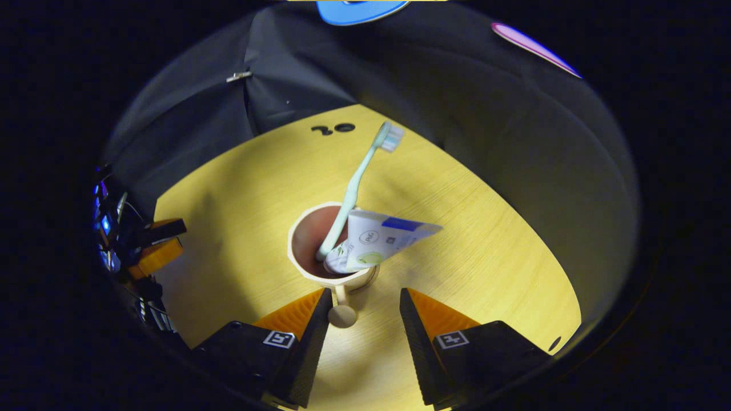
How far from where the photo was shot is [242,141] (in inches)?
27.33

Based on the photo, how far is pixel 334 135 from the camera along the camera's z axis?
412mm

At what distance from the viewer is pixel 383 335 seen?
0.597 ft

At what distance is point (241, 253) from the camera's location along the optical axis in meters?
0.240

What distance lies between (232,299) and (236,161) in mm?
381

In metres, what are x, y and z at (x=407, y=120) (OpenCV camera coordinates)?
(0.097, -0.241, 0.379)

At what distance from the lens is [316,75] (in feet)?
1.266

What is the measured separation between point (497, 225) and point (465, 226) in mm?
74

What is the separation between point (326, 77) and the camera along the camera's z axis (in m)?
0.390

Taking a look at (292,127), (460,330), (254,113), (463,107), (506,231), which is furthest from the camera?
(254,113)

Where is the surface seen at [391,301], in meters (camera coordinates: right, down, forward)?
(0.033, 0.135, 0.211)

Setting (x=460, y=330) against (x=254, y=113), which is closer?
(x=460, y=330)

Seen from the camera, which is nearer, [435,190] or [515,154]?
[515,154]

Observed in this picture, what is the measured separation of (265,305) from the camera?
0.197 m

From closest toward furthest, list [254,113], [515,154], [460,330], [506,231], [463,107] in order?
1. [460,330]
2. [515,154]
3. [463,107]
4. [506,231]
5. [254,113]

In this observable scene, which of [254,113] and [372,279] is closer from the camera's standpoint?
[372,279]

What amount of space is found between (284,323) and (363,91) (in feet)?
1.742

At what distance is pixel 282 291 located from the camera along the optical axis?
0.212 metres

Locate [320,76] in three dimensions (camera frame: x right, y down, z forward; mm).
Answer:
(-135, -447, 389)

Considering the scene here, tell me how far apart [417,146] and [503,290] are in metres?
0.377

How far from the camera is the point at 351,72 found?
1.106ft

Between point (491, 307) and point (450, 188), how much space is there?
0.253m

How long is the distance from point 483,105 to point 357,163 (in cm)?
26.3
